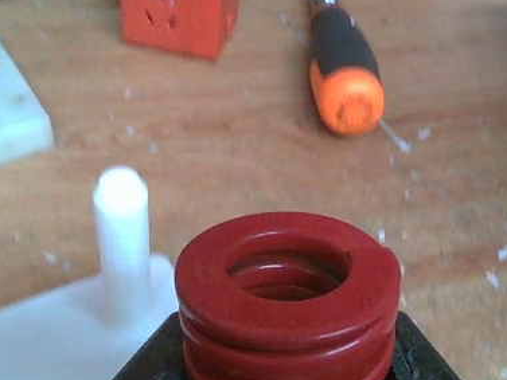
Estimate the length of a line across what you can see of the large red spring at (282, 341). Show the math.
Physical span ~ 2.9 cm
Edges: (184, 341), (394, 341)
Apparent span = 394 - 184 = 210 px
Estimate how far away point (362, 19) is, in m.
0.394
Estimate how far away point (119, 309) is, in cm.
16.0
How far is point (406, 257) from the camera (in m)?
0.224
